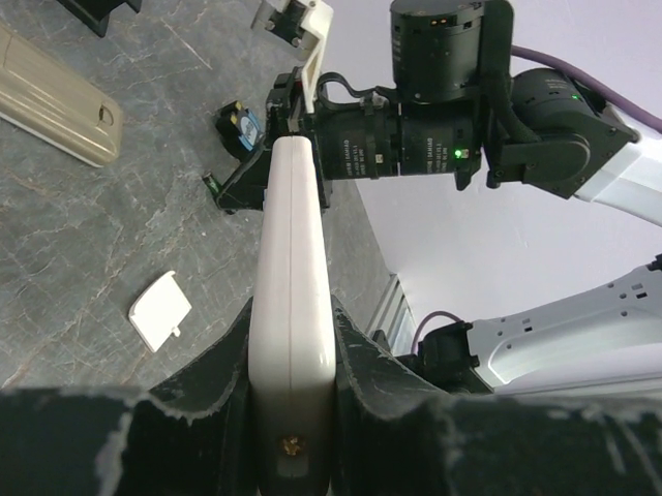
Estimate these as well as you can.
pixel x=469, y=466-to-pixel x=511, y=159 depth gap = 26.2 centimeters
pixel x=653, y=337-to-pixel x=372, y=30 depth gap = 30.7 centimeters
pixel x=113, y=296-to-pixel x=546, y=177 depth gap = 4.0 centimeters
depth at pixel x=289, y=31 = 26.8 centimeters
